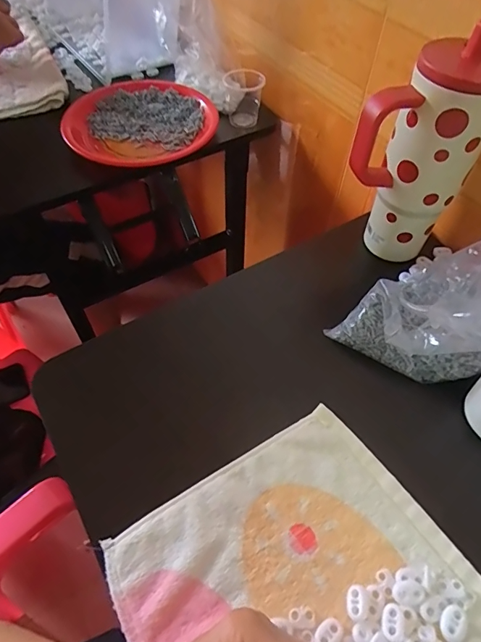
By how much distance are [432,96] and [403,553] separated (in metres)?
0.381

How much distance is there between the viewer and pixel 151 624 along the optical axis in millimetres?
299

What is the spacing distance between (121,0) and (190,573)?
2.663ft

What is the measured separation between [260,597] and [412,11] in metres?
0.579

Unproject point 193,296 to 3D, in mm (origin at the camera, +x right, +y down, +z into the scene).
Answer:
(-54, -27, 480)

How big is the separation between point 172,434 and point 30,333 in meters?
1.142

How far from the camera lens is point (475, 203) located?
1.588 feet

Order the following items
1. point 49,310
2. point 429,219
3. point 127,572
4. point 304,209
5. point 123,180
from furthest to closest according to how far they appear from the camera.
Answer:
point 49,310 → point 304,209 → point 123,180 → point 429,219 → point 127,572

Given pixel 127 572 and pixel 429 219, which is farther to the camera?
pixel 429 219

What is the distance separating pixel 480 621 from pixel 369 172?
15.29 inches

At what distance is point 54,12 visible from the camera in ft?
2.981

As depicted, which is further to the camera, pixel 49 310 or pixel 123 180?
pixel 49 310

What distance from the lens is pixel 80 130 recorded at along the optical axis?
2.274 ft

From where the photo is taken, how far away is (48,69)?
817 millimetres

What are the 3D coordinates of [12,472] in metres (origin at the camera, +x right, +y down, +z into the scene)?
(-0.435, 0.288, 0.809)

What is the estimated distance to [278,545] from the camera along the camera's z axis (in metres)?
0.330

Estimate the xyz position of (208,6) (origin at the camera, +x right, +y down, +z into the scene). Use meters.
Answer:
(-0.053, -0.512, 0.691)

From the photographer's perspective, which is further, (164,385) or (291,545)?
(164,385)

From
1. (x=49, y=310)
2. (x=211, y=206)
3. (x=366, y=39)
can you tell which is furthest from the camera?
(x=49, y=310)

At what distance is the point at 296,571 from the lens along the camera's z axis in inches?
12.61

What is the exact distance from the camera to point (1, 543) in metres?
0.557

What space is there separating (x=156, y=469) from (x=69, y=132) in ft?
1.681

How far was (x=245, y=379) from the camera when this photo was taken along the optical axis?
1.795 feet
